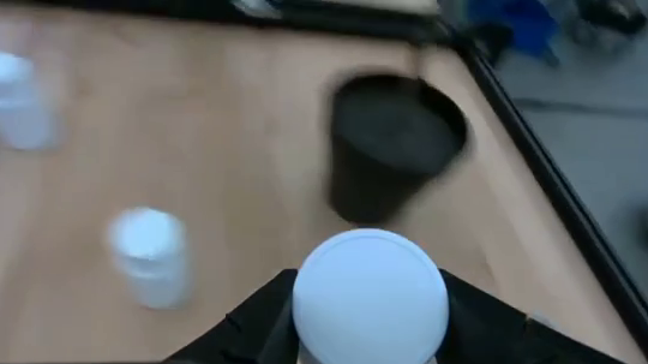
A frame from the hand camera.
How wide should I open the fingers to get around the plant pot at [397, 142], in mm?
About 97 millimeters.
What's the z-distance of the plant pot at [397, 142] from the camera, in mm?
About 294 millimeters.
